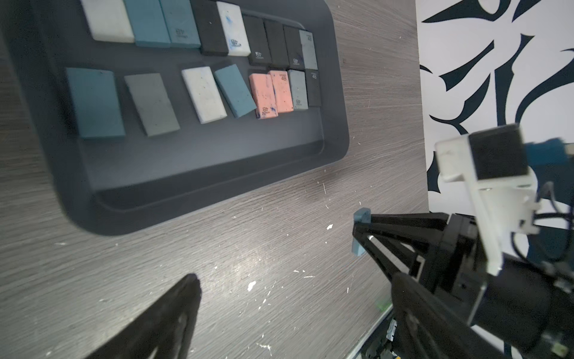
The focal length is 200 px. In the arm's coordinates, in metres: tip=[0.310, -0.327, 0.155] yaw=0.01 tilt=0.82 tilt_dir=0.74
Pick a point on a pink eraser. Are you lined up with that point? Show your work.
Pink eraser: pixel (260, 80)
Spot straight below the gripper: (208, 231)
Error right in the picture: about 0.048 m
Error up in the picture: about 0.151 m
Picture right, in the arm's axes = (cos(yaw), sin(yaw)) = (cos(0.01), sin(0.01)) = (1.000, 0.010)
Picture up, in the arm's axes = (-sin(yaw), cos(yaw)) = (-0.010, 1.000)
Move = error right * picture right + error up * picture up = 0.048 * (1.000, 0.010) + 0.151 * (-0.010, 1.000) = (0.046, 0.151) m
New position = tip + move = (0.310, -0.327) + (0.046, 0.151) = (0.356, -0.176) m
Length of the move = sqrt(0.046^2 + 0.151^2) = 0.158 m
Lined up (within 0.02 m)? 0.158 >= 0.02, so no
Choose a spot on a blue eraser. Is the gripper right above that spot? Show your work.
Blue eraser: pixel (92, 84)
Spot straight below the gripper: (208, 231)
Error right in the picture: about -0.085 m
Error up in the picture: about 0.114 m
Picture right, in the arm's axes = (cos(yaw), sin(yaw)) = (cos(0.01), sin(0.01)) = (1.000, 0.010)
Picture up, in the arm's axes = (-sin(yaw), cos(yaw)) = (-0.010, 1.000)
Move = error right * picture right + error up * picture up = -0.085 * (1.000, 0.010) + 0.114 * (-0.010, 1.000) = (-0.086, 0.113) m
New position = tip + move = (0.310, -0.327) + (-0.086, 0.113) = (0.224, -0.214) m
Length of the move = sqrt((-0.086)^2 + 0.113^2) = 0.142 m
Lined up (within 0.02 m)? 0.142 >= 0.02, so no
